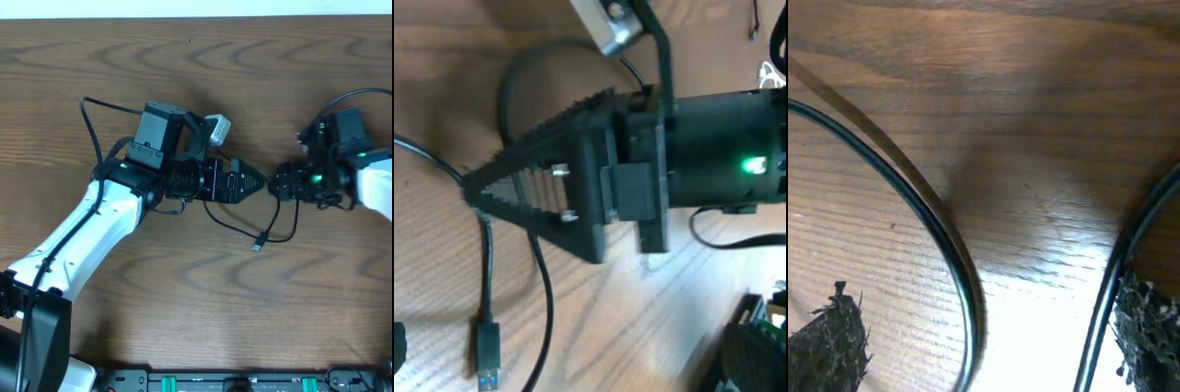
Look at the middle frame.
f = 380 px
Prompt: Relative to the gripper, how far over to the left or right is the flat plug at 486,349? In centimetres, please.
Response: 4.8 cm left

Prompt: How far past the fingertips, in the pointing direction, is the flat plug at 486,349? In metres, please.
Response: about 0.095 m

